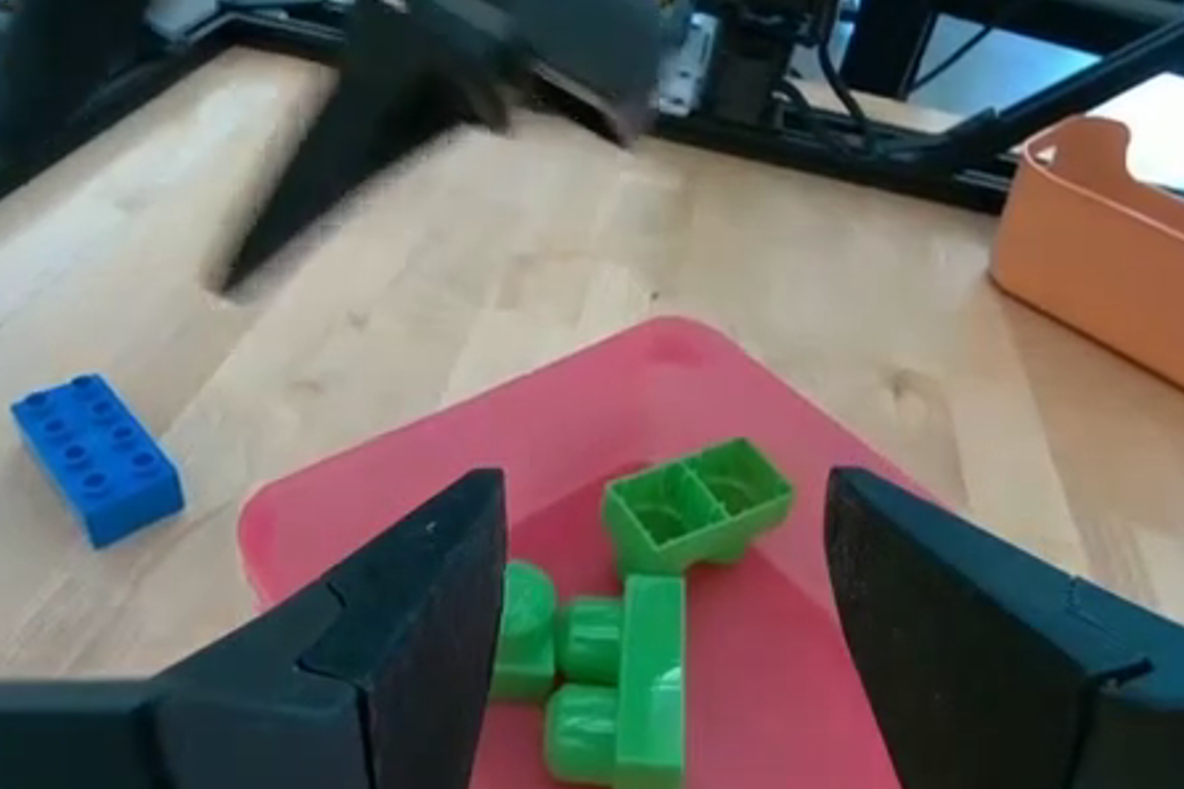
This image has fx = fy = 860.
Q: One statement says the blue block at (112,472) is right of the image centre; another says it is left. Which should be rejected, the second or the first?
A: the first
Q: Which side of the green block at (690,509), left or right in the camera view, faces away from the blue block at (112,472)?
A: right
